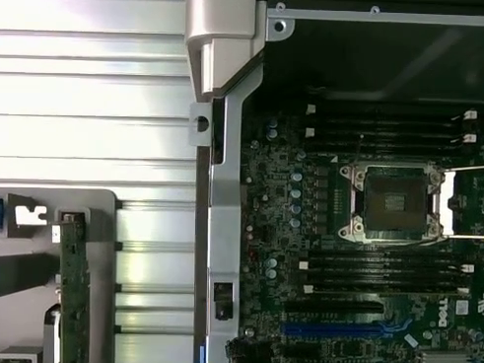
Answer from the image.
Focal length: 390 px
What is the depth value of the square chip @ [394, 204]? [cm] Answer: 35
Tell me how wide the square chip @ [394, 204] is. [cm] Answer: 6
